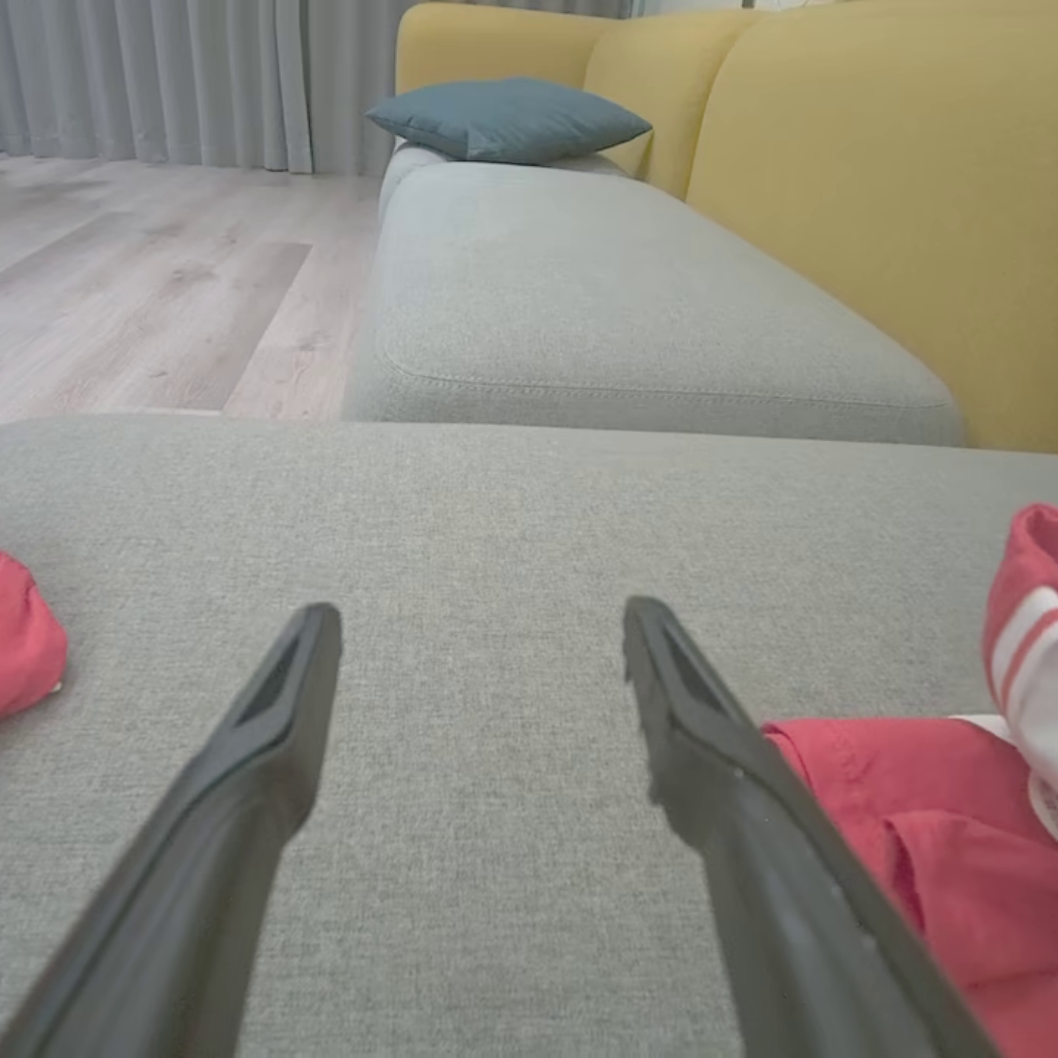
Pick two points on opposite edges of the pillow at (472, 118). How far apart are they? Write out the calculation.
Real size: about 66.3 cm
Edge pixels: (368, 113), (651, 128)
Size in pixels = sqrt((651 - 368)^2 + (128 - 113)^2) = 283 px
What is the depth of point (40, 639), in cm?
22.7
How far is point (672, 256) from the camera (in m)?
0.853
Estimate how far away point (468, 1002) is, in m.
0.166
